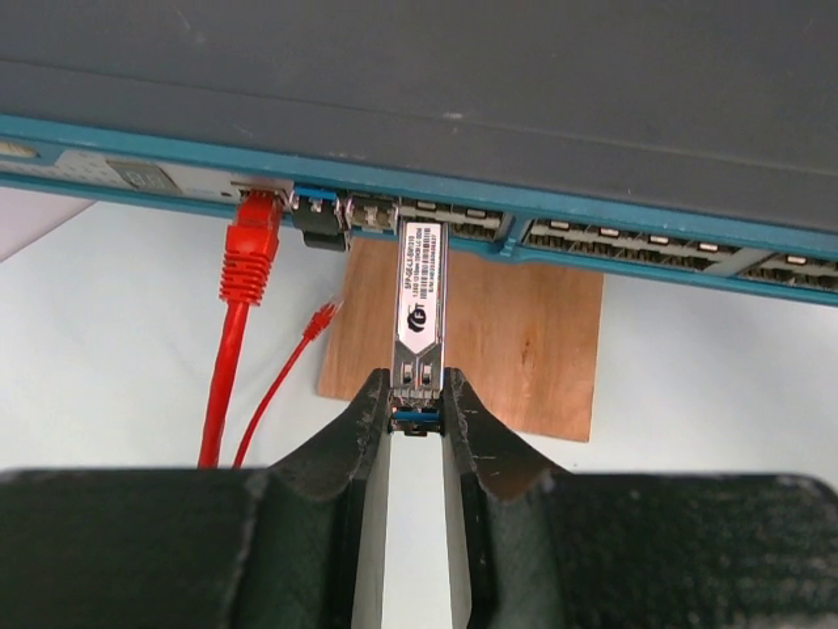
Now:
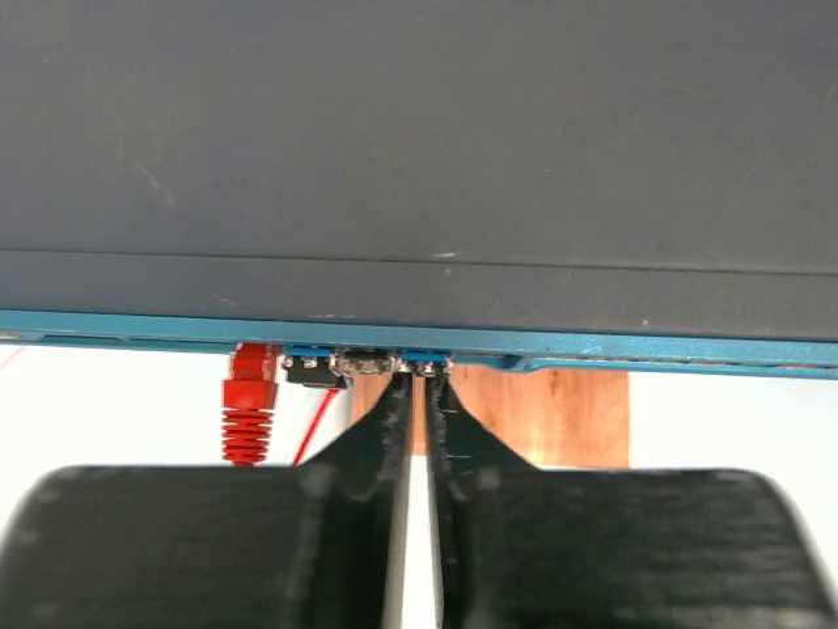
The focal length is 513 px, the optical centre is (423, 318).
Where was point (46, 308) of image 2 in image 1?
[67, 121]
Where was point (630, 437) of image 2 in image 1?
[592, 410]
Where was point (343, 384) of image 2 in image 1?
[342, 240]
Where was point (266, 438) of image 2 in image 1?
[262, 284]
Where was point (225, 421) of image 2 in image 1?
[226, 263]
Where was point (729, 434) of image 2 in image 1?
[685, 417]
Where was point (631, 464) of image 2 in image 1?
[591, 438]
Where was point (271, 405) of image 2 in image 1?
[271, 257]
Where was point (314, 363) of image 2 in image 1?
[320, 207]
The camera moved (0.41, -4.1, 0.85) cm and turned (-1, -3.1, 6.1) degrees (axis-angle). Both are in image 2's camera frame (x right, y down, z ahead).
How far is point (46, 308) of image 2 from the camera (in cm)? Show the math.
Same point in image 1: (67, 121)
Lens distortion: small
Without the rotation = (67, 121) rotated by (1, 3.1, -6.1) degrees = (86, 154)
Parallax in y = 154 - 308 = -154 px
Pixels from centre = 154 - 318 = -164 px
Depth = (focal length * move down - pixels from centre * move ahead) / parallax = (513 * (-4.1) - (-164) * 0.85) / (-154) = (-2103.3 - (-139.4)) / (-154) = -1963.9 / (-154) = 12.8 cm
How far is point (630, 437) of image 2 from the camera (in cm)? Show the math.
Same point in image 1: (592, 410)
Lens distortion: small
Without the rotation = (592, 410) rotated by (1, 3.1, -6.1) degrees = (631, 382)
Parallax in y = 382 - 437 = -55 px
Pixels from centre = 382 - 318 = 64 px
Depth = (focal length * move down - pixels from centre * move ahead) / parallax = (513 * (-4.1) - 64 * 0.85) / (-55) = (-2103.3 - 54.4) / (-55) = -2157.7 / (-55) = 39.2 cm
